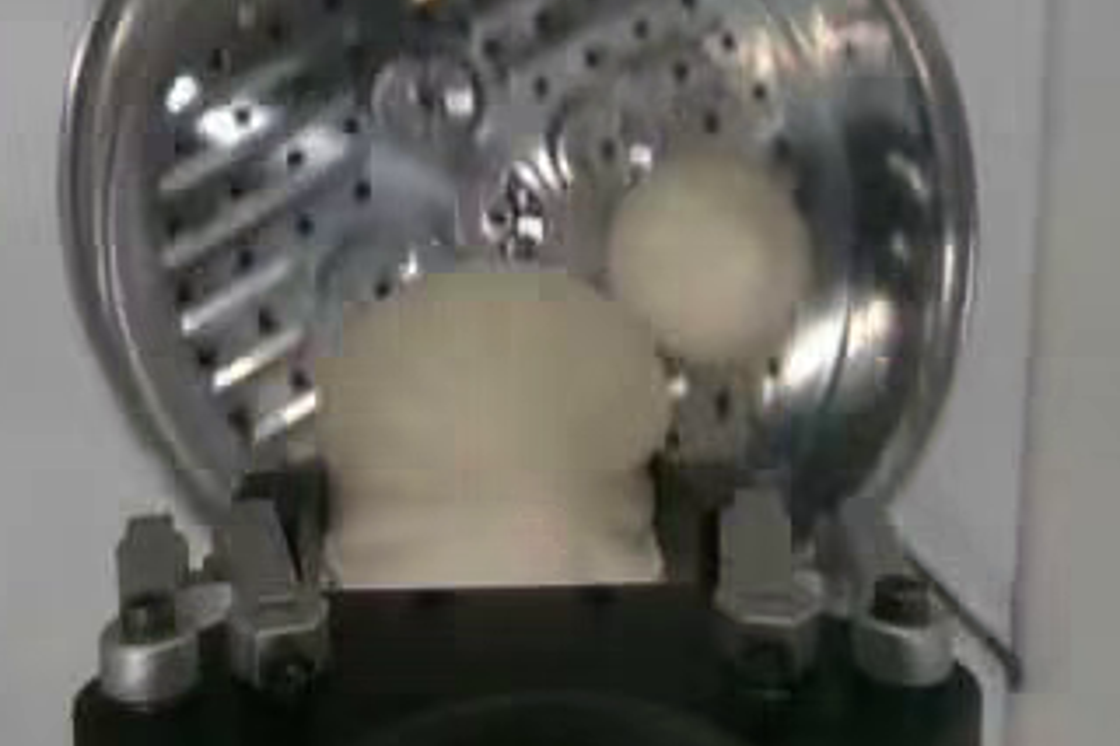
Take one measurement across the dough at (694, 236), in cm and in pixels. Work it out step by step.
Actual size ≈ 7.4 cm
Edge pixels: (642, 183), (790, 332)
Size in pixels = sqrt((790 - 642)^2 + (332 - 183)^2) = 210 px
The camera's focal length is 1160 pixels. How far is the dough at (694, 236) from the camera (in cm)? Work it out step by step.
Depth = focal length * actual size / size in pixels = 1160 * 7.4 / 210 = 40.9 cm
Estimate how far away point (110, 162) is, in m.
0.387
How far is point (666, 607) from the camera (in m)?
0.163
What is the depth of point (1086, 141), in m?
0.625
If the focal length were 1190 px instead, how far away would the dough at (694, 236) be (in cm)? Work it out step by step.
Depth = focal length * actual size / size in pixels = 1190 * 7.4 / 210 = 41.9 cm
